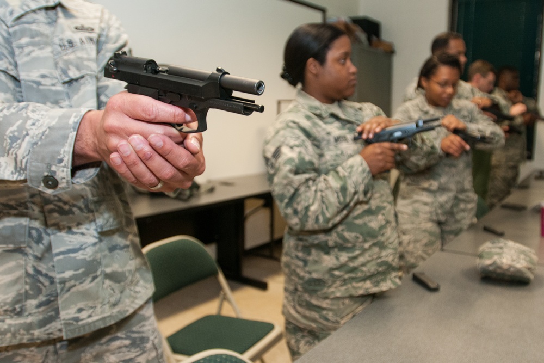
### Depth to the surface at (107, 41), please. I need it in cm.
~82.3 centimetres.

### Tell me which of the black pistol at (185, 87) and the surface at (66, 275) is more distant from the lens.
The surface at (66, 275).

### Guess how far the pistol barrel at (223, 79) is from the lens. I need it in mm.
~662 millimetres.

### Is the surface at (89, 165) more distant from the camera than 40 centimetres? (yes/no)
Yes.

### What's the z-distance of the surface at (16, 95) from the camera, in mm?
~767 millimetres.

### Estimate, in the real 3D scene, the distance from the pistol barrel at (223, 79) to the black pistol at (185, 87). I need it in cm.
~4.5 centimetres.

